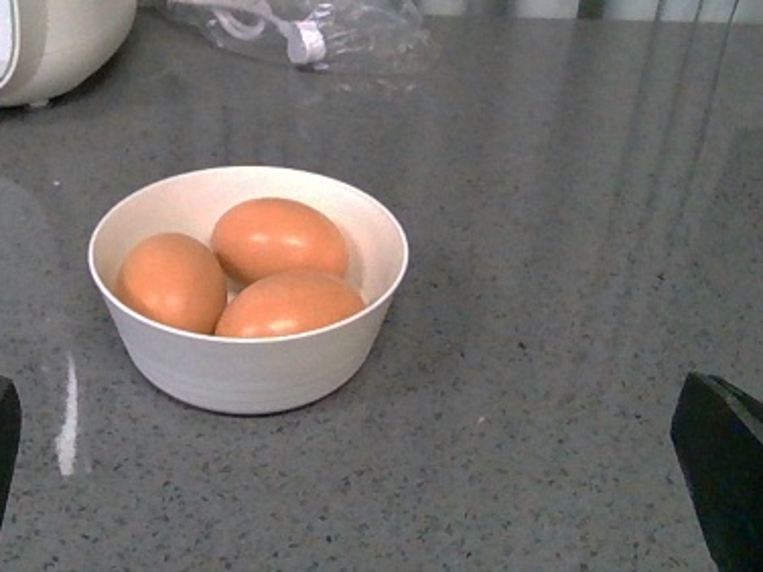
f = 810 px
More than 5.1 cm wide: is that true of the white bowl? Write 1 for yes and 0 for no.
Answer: 1
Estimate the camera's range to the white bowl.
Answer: About 26 cm.
